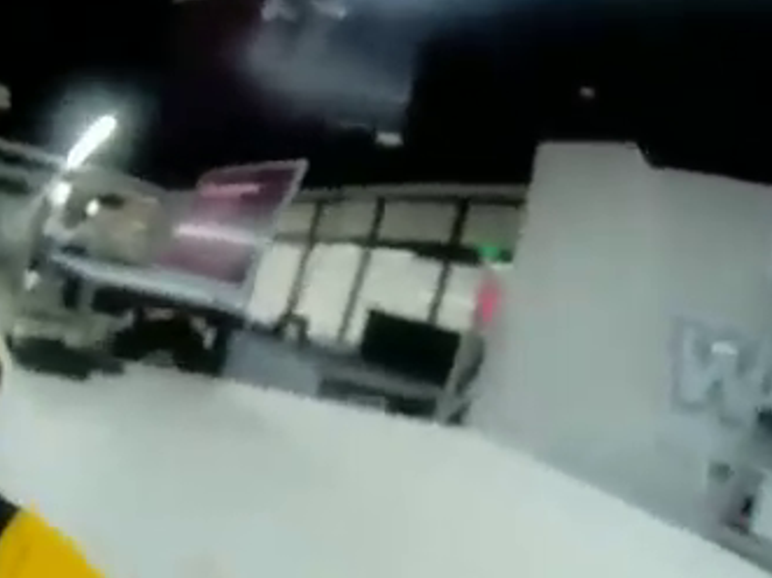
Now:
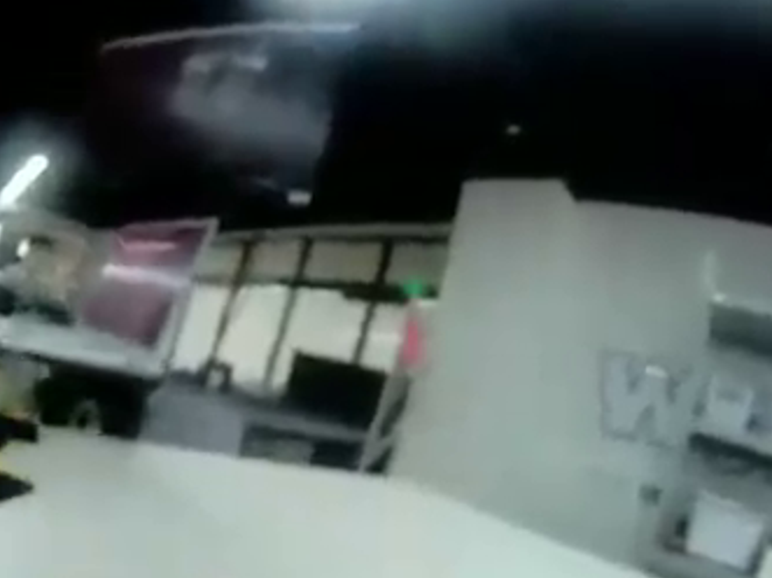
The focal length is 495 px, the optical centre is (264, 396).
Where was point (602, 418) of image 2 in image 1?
[673, 390]
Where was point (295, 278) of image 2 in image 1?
[369, 238]
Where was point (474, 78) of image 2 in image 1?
[546, 38]
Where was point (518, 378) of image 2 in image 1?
[592, 345]
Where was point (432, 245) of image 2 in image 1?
[507, 208]
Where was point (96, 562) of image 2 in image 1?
[183, 488]
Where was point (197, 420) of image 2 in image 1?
[275, 367]
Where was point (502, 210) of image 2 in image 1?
[578, 174]
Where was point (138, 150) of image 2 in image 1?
[218, 96]
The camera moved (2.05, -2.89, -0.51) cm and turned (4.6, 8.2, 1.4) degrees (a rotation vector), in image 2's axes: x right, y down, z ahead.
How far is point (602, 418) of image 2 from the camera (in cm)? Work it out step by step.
In image 1: (673, 390)
Lens distortion: too large to triangulate
Depth ≈ 211.9 cm
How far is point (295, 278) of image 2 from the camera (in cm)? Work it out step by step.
In image 1: (369, 238)
Lens distortion: too large to triangulate
Depth ≈ 454.6 cm
